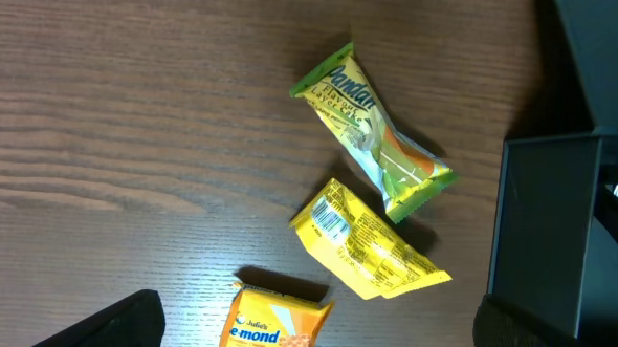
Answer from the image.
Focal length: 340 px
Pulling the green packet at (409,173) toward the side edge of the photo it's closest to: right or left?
Right
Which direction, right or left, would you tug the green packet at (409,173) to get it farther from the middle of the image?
Right
